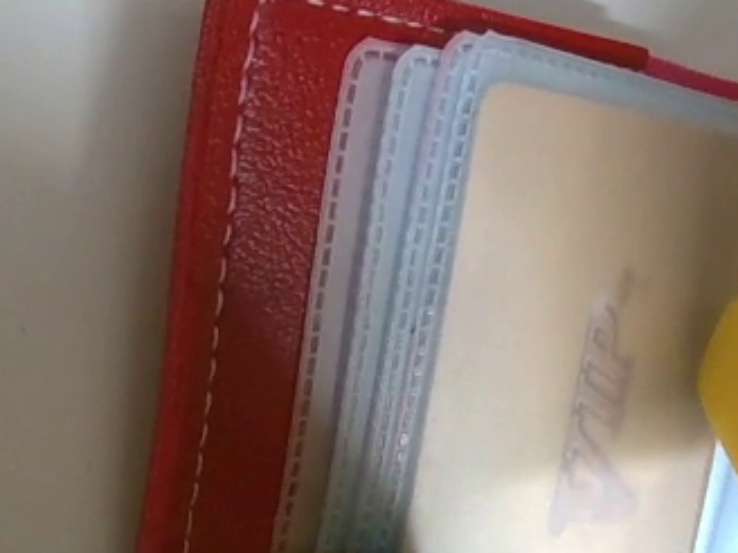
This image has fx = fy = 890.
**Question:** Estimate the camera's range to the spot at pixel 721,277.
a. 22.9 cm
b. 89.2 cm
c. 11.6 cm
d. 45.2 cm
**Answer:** c

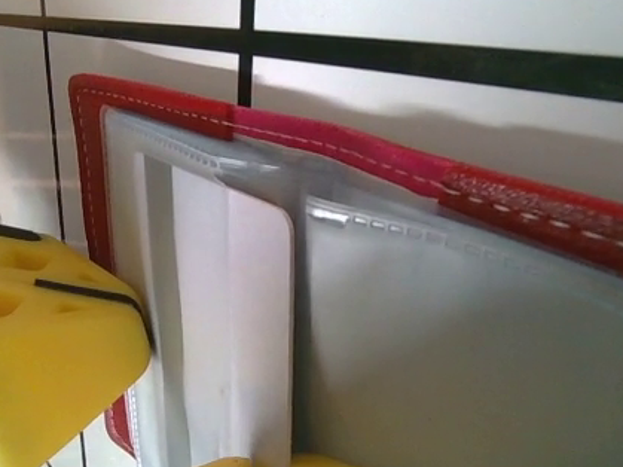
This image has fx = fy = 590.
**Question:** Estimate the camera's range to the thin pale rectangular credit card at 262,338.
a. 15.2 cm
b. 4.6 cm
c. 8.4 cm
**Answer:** c

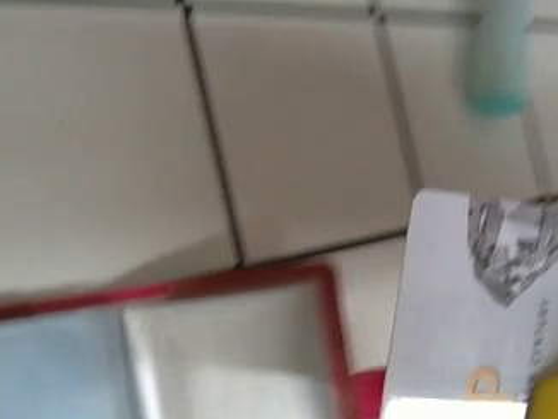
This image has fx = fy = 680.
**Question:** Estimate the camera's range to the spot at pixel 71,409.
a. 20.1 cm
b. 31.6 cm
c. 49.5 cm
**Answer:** a

